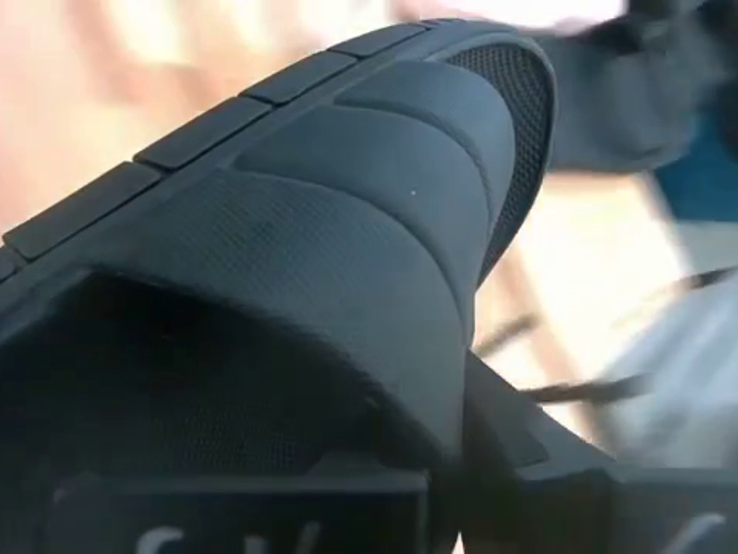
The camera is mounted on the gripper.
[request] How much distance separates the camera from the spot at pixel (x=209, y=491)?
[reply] Roughly 4 centimeters from the viewpoint.
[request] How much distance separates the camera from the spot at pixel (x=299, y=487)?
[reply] Roughly 4 centimeters from the viewpoint.
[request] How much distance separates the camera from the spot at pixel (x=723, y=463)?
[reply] Roughly 231 centimeters from the viewpoint.
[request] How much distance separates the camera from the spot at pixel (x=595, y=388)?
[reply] Roughly 51 centimeters from the viewpoint.
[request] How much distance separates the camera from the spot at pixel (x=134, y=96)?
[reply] Roughly 32 centimeters from the viewpoint.
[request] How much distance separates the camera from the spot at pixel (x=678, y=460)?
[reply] Roughly 211 centimeters from the viewpoint.
